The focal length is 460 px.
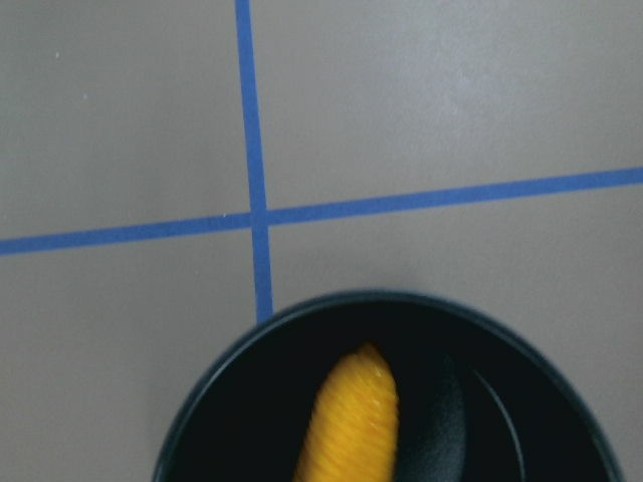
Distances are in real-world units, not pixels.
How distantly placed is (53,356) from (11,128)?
156mm

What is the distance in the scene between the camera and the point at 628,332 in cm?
25.3

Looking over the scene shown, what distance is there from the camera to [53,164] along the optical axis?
0.299 metres

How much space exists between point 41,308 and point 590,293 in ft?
1.048

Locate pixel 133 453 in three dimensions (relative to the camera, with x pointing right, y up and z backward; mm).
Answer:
(-105, -119, -257)

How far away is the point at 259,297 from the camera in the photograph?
27.1cm

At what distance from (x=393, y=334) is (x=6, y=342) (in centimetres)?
22.8

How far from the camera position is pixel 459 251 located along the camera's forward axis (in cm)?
26.9

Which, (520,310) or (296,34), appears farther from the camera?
(296,34)

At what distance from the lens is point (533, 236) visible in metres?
0.268

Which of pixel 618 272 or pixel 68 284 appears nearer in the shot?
pixel 618 272

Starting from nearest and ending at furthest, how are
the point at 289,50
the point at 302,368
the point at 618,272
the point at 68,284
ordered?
the point at 302,368, the point at 618,272, the point at 68,284, the point at 289,50

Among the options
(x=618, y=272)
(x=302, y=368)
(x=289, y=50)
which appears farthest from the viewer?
(x=289, y=50)

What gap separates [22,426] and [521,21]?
1.284 feet

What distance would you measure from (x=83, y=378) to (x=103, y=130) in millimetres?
156

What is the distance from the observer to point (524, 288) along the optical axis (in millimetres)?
262

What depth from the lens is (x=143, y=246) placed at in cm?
28.3

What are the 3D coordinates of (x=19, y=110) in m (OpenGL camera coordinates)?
(-0.203, 0.086, -0.310)

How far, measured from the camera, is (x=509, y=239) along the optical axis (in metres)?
0.269

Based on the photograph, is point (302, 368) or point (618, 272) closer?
point (302, 368)

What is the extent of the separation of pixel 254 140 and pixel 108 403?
178mm

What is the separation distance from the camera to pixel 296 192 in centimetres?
28.4

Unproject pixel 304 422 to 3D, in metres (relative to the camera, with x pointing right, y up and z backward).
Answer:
(-0.009, -0.095, -0.240)
